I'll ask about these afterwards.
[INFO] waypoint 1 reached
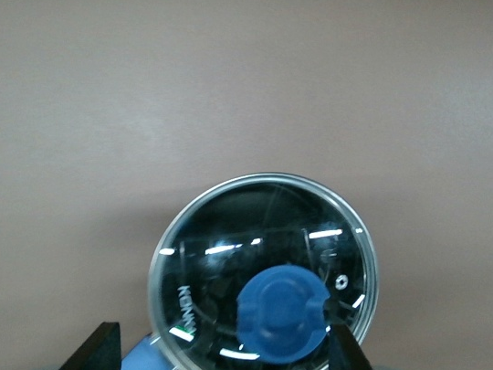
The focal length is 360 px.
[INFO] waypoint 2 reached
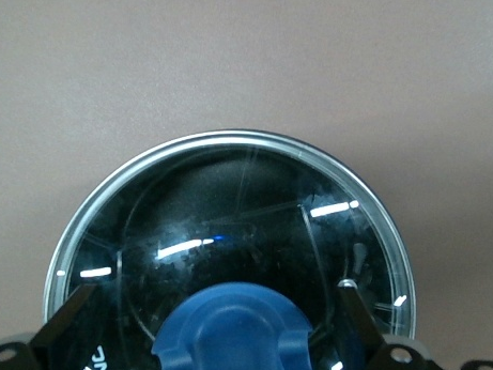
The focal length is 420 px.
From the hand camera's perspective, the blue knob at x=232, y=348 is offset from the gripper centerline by 0.5 cm down.
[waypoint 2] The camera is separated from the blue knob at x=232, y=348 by 13.7 cm.
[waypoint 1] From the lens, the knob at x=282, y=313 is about 20.9 cm away.
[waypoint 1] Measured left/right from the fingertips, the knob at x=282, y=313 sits 3.0 cm to the right.
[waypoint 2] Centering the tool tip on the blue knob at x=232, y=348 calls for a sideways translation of 0.6 cm to the right.
